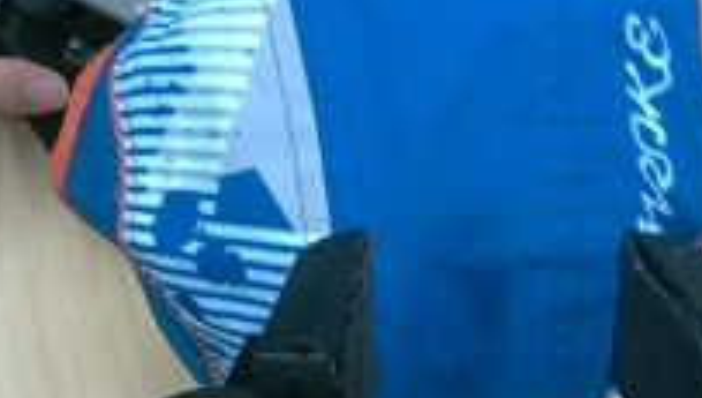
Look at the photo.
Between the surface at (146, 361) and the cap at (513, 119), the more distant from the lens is the surface at (146, 361).
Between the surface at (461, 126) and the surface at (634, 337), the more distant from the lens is the surface at (461, 126).
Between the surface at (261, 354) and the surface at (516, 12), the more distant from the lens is the surface at (516, 12).
